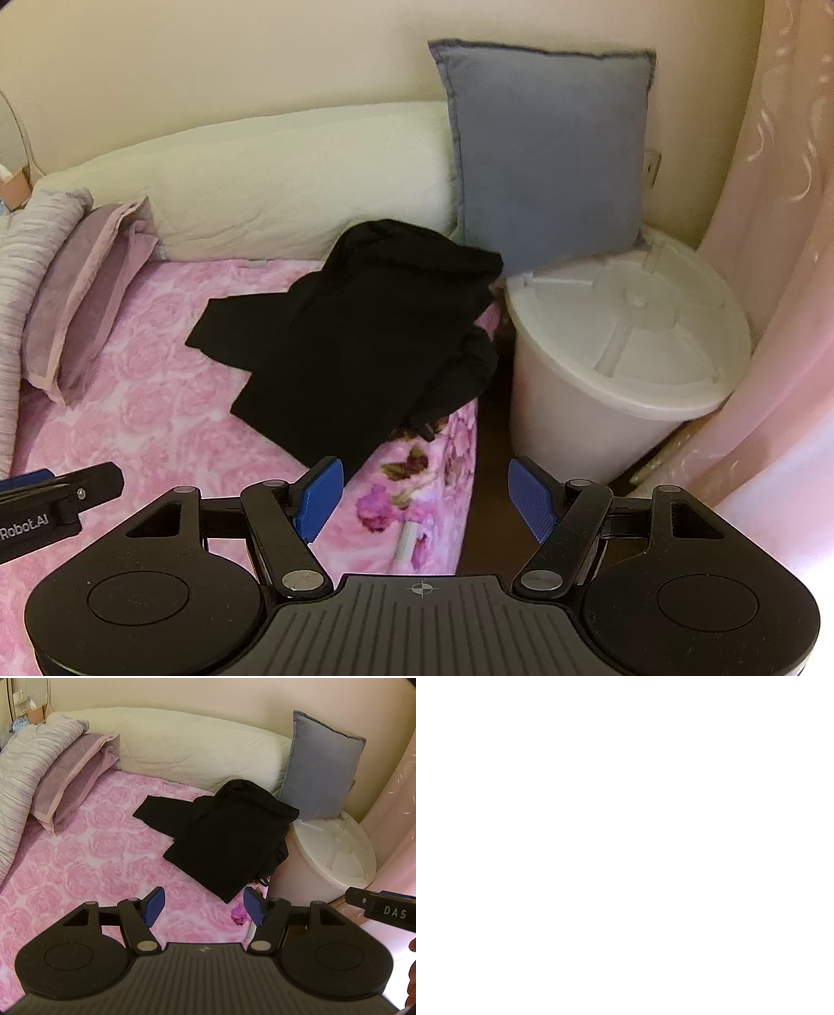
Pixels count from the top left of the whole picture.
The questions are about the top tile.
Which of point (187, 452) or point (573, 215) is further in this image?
point (573, 215)

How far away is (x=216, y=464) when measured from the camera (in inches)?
20.11

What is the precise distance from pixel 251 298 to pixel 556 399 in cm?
57.8

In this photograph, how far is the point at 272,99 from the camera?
2.394ft

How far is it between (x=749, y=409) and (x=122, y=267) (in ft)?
4.115

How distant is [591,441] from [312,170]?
0.715m

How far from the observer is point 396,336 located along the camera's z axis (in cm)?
57.5

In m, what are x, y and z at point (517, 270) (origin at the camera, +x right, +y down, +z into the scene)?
(0.170, -0.117, 0.670)

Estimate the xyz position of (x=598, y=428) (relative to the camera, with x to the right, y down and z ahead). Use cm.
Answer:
(31.6, 15.4, 64.1)

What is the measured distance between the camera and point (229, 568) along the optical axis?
2.13 inches

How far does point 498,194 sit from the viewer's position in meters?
0.608

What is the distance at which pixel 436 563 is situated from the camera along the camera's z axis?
0.517 metres

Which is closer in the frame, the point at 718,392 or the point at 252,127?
the point at 718,392

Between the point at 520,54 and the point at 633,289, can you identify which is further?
the point at 633,289

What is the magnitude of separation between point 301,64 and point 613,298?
0.767 m

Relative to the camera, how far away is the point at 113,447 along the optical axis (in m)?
0.537

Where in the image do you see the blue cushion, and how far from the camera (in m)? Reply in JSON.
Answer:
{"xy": [547, 153], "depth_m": 0.570}

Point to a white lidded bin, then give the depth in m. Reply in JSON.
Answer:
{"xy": [630, 348], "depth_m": 0.589}

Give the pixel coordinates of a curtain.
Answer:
[791, 261]

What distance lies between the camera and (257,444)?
53.3 cm
